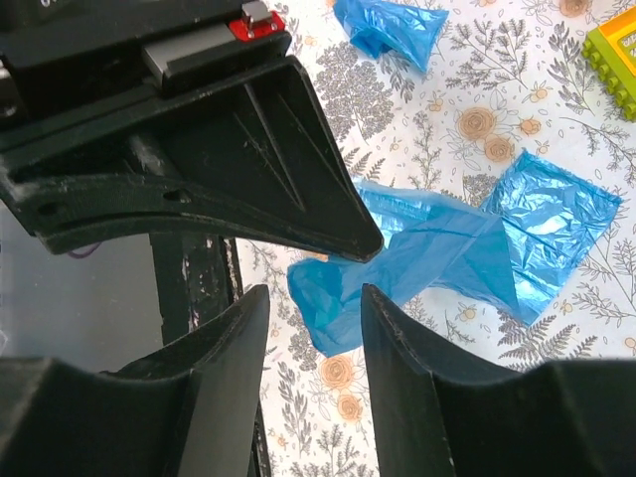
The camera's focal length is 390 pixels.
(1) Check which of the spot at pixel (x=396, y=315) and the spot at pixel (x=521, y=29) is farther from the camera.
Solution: spot at pixel (x=521, y=29)
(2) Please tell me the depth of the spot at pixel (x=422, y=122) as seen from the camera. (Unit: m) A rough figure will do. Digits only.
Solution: 0.47
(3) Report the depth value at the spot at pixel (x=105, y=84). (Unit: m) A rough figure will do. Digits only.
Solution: 0.12
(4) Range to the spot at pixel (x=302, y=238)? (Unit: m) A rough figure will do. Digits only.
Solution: 0.14
